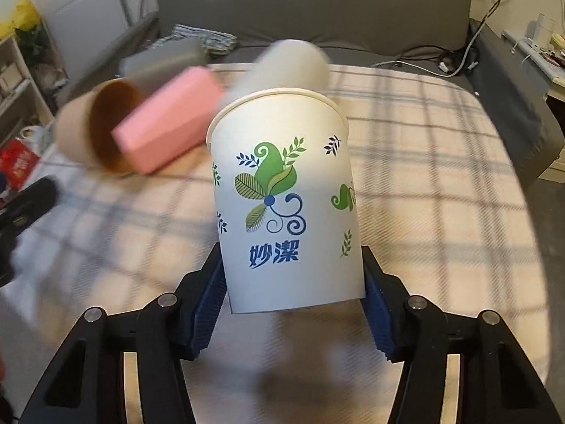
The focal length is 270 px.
Towing the white printed cup located at (287, 213) and the brown cup located at (88, 120) away from the lens together, is the white printed cup located at (287, 213) the trailing one?
A) yes
B) no
=> A) yes
If this photo were rotated 180 degrees, which would then sit nearer the top edge, the brown cup located at (88, 120) or the white printed cup located at (287, 213)?
A) the white printed cup
B) the brown cup
=> A) the white printed cup
